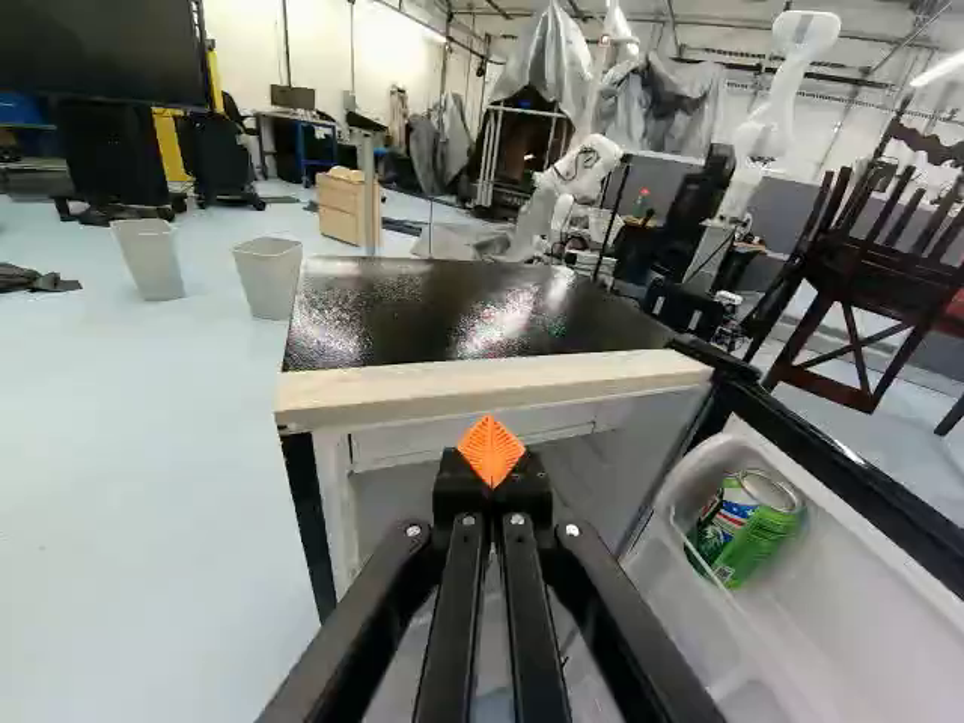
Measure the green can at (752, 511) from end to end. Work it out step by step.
Real size ≈ 10.8 cm
Opposite edges: (704, 559), (784, 482)
Size in the image = √((784 − 704)² + (559 − 482)²) = 111 px
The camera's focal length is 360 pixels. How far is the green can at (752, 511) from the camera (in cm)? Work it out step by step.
Distance from the camera = focal length × real size ÷ size in the image = 360 × 10.8 ÷ 111 = 35.0 cm
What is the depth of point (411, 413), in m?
0.292
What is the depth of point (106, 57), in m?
2.085
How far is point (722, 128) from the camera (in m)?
3.443
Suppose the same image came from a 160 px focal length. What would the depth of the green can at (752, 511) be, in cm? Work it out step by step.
Distance from the camera = focal length × real size ÷ size in the image = 160 × 10.8 ÷ 111 = 15.6 cm
